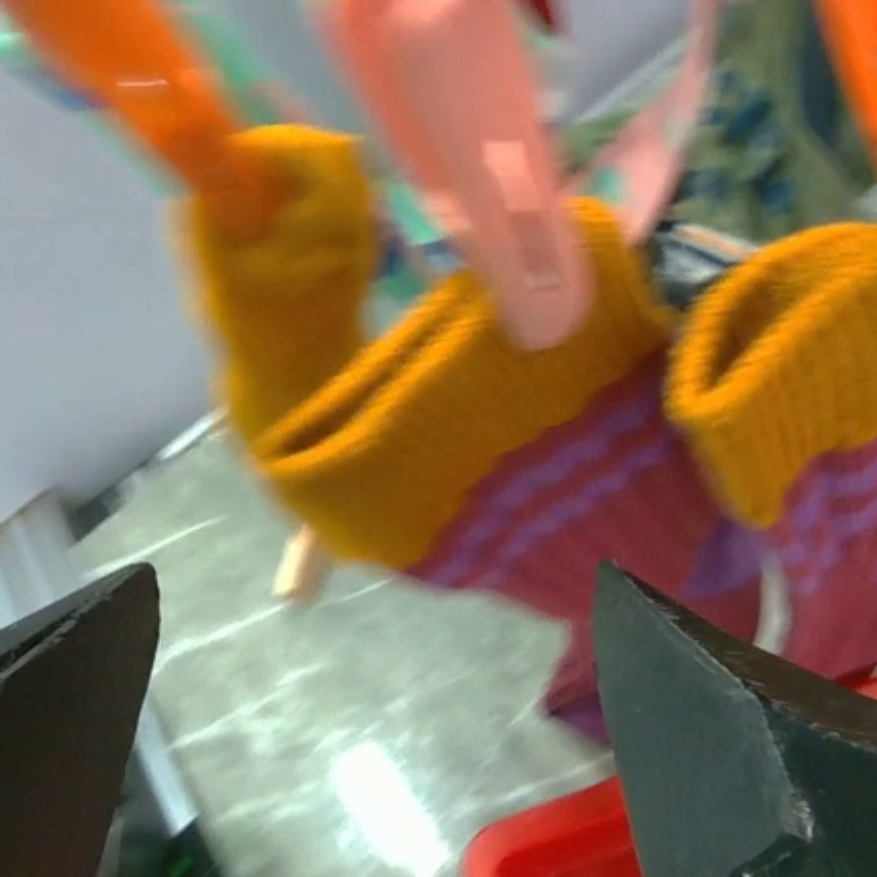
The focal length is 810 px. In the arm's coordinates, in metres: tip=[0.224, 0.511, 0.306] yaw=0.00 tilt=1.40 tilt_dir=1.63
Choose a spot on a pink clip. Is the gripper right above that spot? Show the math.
Pink clip: at (438, 66)
Where the gripper would land: (593, 805)
Error right in the image ≈ 0.038 m, after correcting for the viewing angle (in raw pixels, the point is left of the landing spot)
Error up in the image ≈ 0.029 m
Image right, in the arm's axes = (cos(yaw), sin(yaw)) = (cos(0.00), sin(0.00)) = (1.000, 0.000)
Image up, in the arm's axes = (-sin(yaw), cos(yaw)) = (0.000, 1.000)
Move = error right * image right + error up * image up = 0.038 * (1.000, 0.000) + 0.029 * (0.000, 1.000) = (0.038, 0.029) m
New position = tip + move = (0.224, 0.511) + (0.038, 0.029) = (0.262, 0.540) m
Length of the move = sqrt(0.038^2 + 0.029^2) = 0.048 m
Lined up (within 0.02 m)? 0.048 >= 0.02, so no
